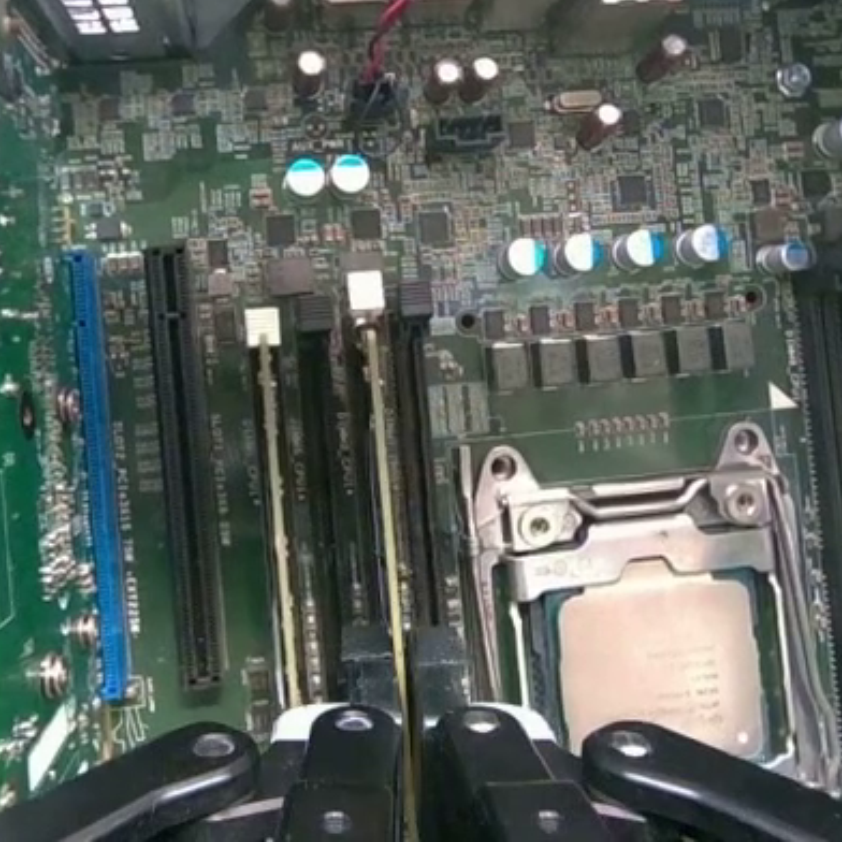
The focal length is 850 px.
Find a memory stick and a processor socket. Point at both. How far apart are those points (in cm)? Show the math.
Memory stick: pixel (387, 520), depth: about 17.5 cm
Processor socket: pixel (656, 615), depth: about 18.2 cm
Offset across the image: about 6.2 cm
Depth offset = 18.2 - 17.5 = 0.7 cm
Straight-line distance = sqrt(offset across the image^2 + depth offset^2) = sqrt(6.2^2 + 0.7^2) = 6.2 cm
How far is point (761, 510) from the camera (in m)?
0.186
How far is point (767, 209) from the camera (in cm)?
19.2
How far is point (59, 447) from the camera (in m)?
0.150
